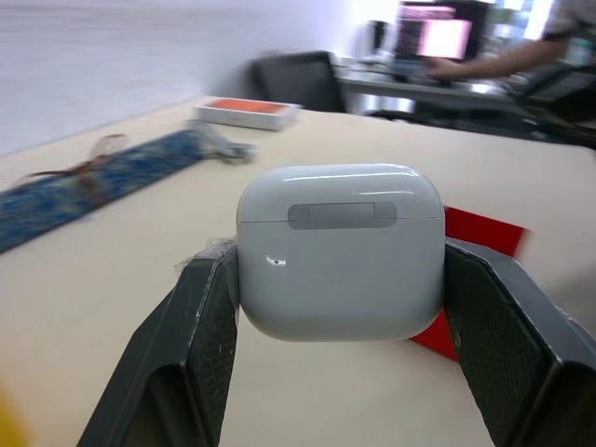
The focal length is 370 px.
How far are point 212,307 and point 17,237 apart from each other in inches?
14.66

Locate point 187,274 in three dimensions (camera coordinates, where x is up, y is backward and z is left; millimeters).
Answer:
(-10, -81, 23)

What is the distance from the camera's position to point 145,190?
46.0 cm

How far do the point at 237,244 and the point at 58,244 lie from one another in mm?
332

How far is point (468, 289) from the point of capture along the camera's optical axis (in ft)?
0.265

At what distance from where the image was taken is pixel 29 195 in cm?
36.4

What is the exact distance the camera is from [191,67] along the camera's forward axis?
89.4 cm

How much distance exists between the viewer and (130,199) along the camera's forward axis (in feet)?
1.432

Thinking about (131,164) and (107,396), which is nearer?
(107,396)

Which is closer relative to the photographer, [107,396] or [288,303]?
[107,396]

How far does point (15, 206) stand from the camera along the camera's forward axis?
353 millimetres

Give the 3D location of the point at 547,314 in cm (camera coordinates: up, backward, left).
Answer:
(-1.5, -6.1, -4.3)

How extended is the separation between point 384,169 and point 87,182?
1.336 ft

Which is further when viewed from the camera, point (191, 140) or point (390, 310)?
point (191, 140)

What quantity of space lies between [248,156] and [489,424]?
1.655 ft

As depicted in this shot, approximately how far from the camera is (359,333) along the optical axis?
9.0cm

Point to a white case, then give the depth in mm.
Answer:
(340, 250), 89 mm

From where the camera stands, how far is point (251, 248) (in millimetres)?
93

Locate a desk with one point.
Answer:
(438, 90)
